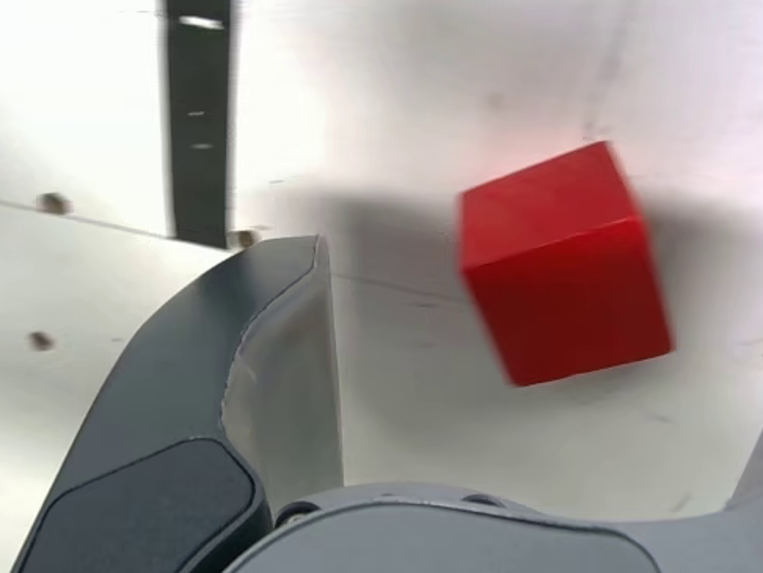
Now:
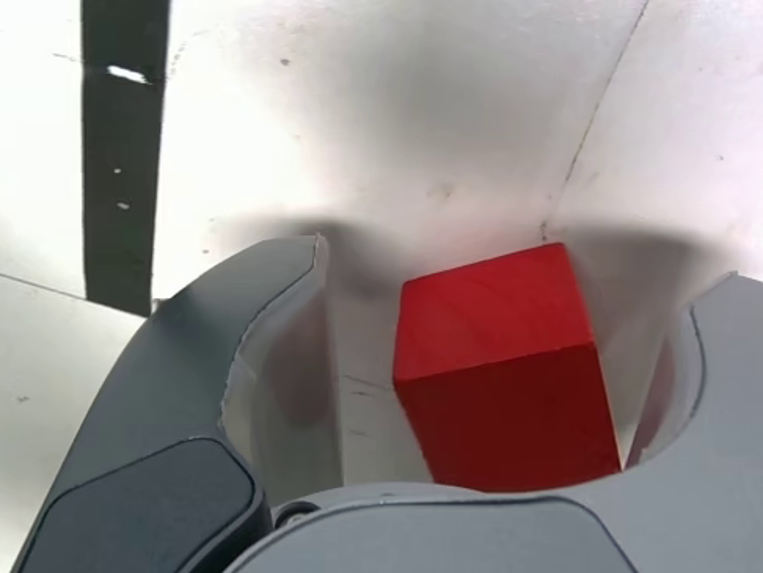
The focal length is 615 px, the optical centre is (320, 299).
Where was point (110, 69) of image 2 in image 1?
[184, 19]
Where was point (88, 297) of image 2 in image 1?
[177, 235]
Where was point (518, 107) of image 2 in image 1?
[557, 15]
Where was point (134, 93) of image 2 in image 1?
[206, 39]
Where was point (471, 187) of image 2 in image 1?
[517, 96]
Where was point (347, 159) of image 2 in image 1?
[401, 81]
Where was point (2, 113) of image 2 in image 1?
[92, 71]
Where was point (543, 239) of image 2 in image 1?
[589, 139]
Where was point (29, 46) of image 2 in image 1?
[113, 6]
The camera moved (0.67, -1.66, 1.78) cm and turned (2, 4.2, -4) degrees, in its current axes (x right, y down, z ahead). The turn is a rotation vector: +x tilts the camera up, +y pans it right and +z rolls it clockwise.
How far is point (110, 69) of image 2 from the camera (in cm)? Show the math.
In image 1: (184, 19)
Lens distortion: small
Corrected for the turn = (184, 19) rotated by (-2, -4.2, 4) degrees = (158, 29)
Disparity in x = 158 - 110 = 48 px
Pixels from centre = 158 - 320 = -162 px
Depth = (focal length * move right - pixels from centre * move ahead) / disparity = (615 * 0.67 - (-162) * 1.78) / 48 = (412.05 - (-288.36)) / 48 = 700.41 / 48 = 14.6 cm
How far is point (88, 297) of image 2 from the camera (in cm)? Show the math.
In image 1: (177, 235)
Lens distortion: small
Corrected for the turn = (177, 235) rotated by (-2, -4.2, 4) degrees = (133, 244)
Disparity in y = 244 - 297 = -53 px
Pixels from centre = 244 - 299 = -55 px
Depth = (focal length * move down - pixels from centre * move ahead) / disparity = (615 * (-1.66) - (-55) * 1.78) / (-53) = (-1020.9 - (-97.9)) / (-53) = -923 / (-53) = 17.4 cm
